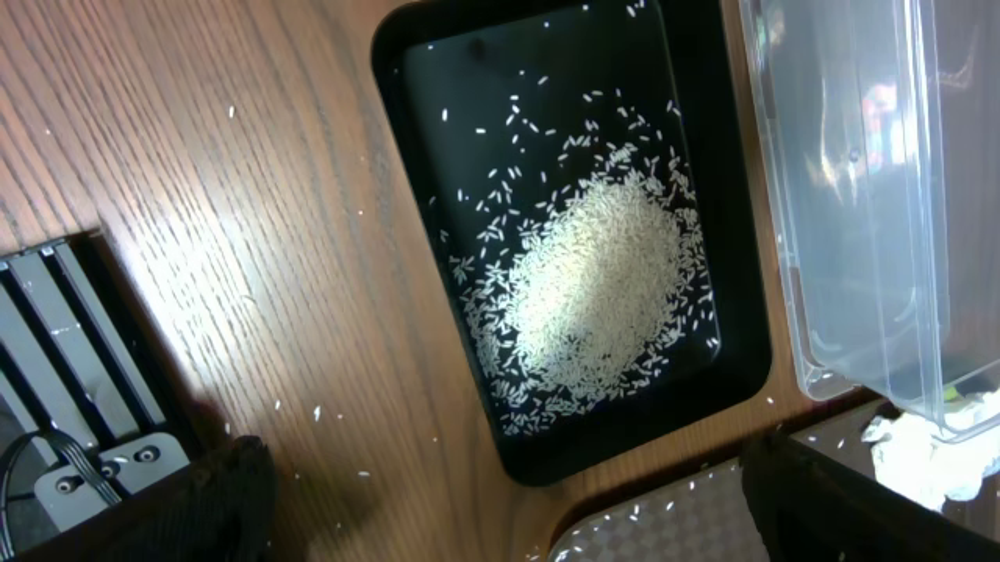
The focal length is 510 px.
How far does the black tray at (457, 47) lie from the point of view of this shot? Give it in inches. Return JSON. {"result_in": 10.9}
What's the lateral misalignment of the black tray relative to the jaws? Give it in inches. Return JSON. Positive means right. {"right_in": -1.0}
